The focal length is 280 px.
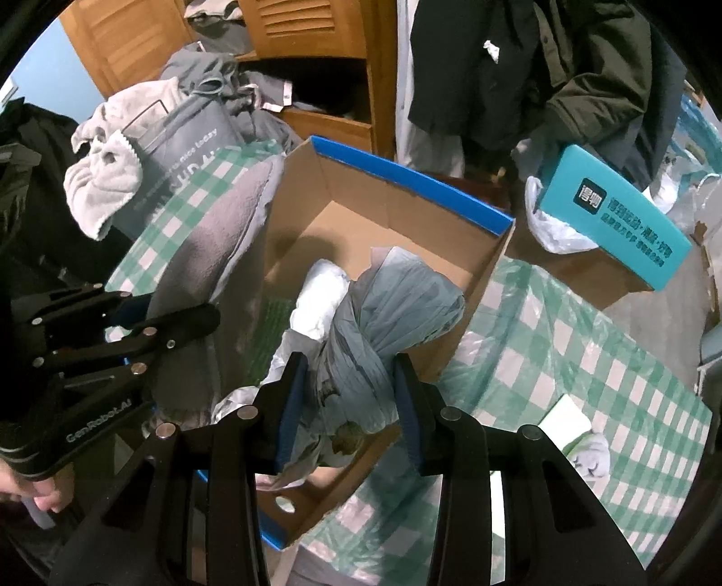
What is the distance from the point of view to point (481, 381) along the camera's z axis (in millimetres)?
241

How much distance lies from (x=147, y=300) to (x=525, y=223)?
2.129 feet

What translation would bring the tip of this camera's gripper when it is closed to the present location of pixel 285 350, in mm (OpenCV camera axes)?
(-33, -8, 5)

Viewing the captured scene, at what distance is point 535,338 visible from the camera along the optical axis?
250 millimetres

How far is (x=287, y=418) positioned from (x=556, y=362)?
0.301 metres

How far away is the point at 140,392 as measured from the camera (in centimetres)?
7.7

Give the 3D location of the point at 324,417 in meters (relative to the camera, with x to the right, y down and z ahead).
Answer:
(-0.010, 0.052, 0.107)

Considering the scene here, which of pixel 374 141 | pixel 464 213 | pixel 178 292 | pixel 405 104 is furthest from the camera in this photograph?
pixel 374 141

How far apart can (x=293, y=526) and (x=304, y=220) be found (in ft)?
1.085

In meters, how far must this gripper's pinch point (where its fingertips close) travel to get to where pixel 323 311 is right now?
0.098

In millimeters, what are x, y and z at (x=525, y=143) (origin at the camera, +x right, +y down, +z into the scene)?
(357, -300, 422)

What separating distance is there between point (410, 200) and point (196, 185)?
15.63 inches

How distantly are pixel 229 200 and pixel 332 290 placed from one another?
0.121m

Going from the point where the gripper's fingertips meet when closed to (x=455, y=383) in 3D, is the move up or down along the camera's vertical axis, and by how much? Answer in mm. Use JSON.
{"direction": "down", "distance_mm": 54}

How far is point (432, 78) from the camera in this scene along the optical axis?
36.1 cm

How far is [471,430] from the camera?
6.7 centimetres

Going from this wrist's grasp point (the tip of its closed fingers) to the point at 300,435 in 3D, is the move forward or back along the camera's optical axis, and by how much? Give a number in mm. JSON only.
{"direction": "back", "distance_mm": 20}

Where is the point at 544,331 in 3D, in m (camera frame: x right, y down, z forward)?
(0.216, 0.045, 0.252)

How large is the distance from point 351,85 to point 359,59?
0.435m

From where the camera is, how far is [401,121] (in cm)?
54.8

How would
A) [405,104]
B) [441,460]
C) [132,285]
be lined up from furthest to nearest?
[405,104] → [132,285] → [441,460]

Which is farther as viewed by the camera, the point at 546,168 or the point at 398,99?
the point at 398,99

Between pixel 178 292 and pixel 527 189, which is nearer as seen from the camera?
pixel 178 292

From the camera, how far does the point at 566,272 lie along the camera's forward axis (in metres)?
0.461

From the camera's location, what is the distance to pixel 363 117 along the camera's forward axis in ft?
2.778

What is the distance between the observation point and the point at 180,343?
0.121 metres

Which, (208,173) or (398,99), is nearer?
(208,173)
